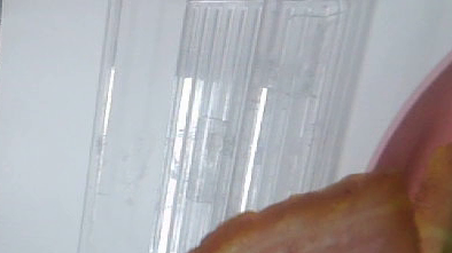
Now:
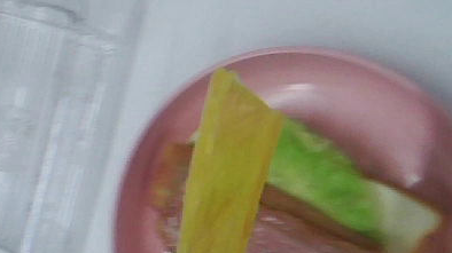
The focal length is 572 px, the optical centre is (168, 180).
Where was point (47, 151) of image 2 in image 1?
[251, 173]
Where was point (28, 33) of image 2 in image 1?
[222, 19]
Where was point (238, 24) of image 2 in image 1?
out of view
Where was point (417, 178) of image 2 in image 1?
out of view
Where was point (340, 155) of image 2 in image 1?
out of view
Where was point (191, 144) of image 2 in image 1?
out of view
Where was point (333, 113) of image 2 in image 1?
out of view
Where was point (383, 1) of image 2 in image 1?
out of view
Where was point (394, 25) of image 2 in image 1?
out of view
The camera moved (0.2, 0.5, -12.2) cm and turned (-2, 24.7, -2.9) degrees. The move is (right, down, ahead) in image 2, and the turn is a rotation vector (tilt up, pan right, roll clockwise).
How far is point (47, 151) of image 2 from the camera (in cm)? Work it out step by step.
Same point in image 1: (251, 173)
Lens distortion: small
Without the rotation = (251, 173) rotated by (2, -24.7, 2.9) degrees = (0, 150)
Parallax in x = 0 - 47 = -47 px
Pixels from centre = 0 - 168 = -168 px
Depth = (focal length · move right - pixels from centre · move ahead) / parallax = (572 · 0.2 - (-168) · (-12.2)) / (-47) = (114.4 - 2049.6) / (-47) = -1935.2 / (-47) = 41.2 cm
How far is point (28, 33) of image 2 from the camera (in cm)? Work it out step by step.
Same point in image 1: (222, 19)
Lens distortion: small
Without the rotation = (222, 19) rotated by (2, -24.7, 2.9) degrees = (-24, -15)
Parallax in x = -24 - 28 = -52 px
Pixels from centre = -24 - 168 = -192 px
Depth = (focal length · move right - pixels from centre · move ahead) / parallax = (572 · 0.2 - (-192) · (-12.2)) / (-52) = (114.4 - 2342.4) / (-52) = -2228 / (-52) = 42.8 cm
